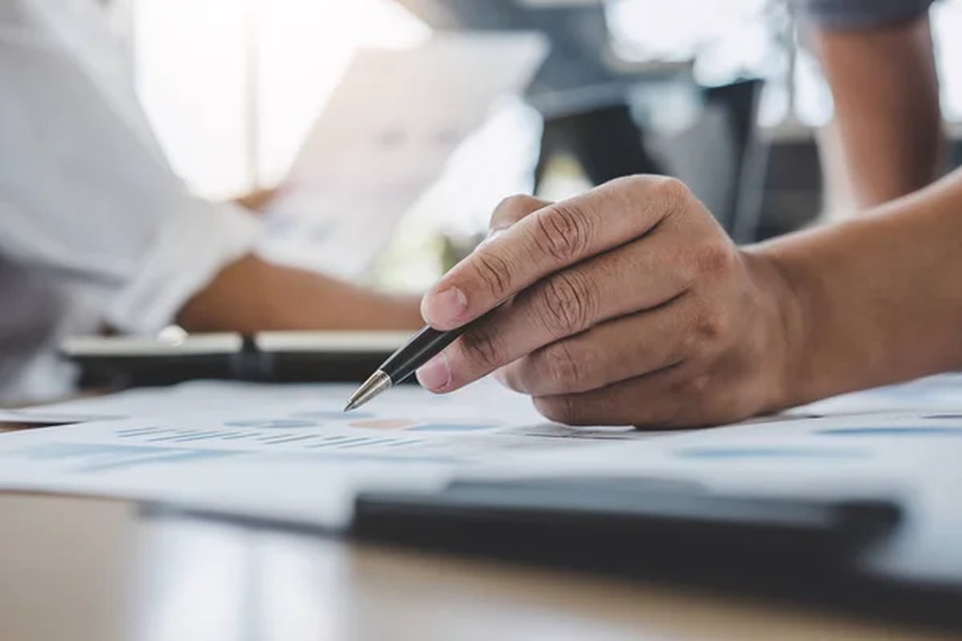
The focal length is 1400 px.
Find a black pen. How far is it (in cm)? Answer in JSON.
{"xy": [404, 362], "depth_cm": 48.8}
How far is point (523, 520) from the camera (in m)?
0.362
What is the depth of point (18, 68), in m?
0.691
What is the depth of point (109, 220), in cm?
72.9
